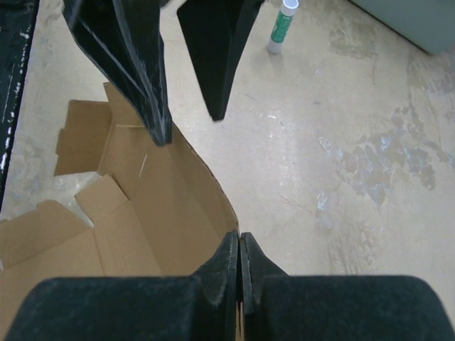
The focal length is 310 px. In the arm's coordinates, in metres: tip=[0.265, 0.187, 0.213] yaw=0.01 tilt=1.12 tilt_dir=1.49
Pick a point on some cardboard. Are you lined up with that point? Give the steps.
Cardboard: pixel (50, 238)
Where the gripper would land if lowered straight down: (208, 251)
Gap right in the image ≈ -0.160 m
Gap up in the image ≈ 0.012 m
Image right, in the arm's axes = (cos(yaw), sin(yaw)) = (cos(0.01), sin(0.01)) = (1.000, 0.010)
Image up, in the arm's axes = (-sin(yaw), cos(yaw)) = (-0.010, 1.000)
Move = gap right · image right + gap up · image up = -0.160 · (1.000, 0.010) + 0.012 · (-0.010, 1.000) = (-0.160, 0.010) m
Target = tip + move = (0.265, 0.187) + (-0.160, 0.010) = (0.105, 0.197) m
Distance to move = √((-0.160)² + 0.010²) = 0.160 m
Lined up (within 0.02 m)? 0.160 ≥ 0.02, so no
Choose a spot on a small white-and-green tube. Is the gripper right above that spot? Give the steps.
Small white-and-green tube: pixel (281, 32)
Where the gripper would land if lowered straight down: (208, 251)
Gap right in the image ≈ 0.084 m
Gap up in the image ≈ 0.278 m
Image right, in the arm's axes = (cos(yaw), sin(yaw)) = (cos(0.01), sin(0.01)) = (1.000, 0.010)
Image up, in the arm's axes = (-sin(yaw), cos(yaw)) = (-0.010, 1.000)
Move = gap right · image right + gap up · image up = 0.084 · (1.000, 0.010) + 0.278 · (-0.010, 1.000) = (0.081, 0.279) m
Target = tip + move = (0.265, 0.187) + (0.081, 0.279) = (0.346, 0.466) m
Distance to move = √(0.081² + 0.279²) = 0.291 m
Lined up (within 0.02 m)? 0.291 ≥ 0.02, so no
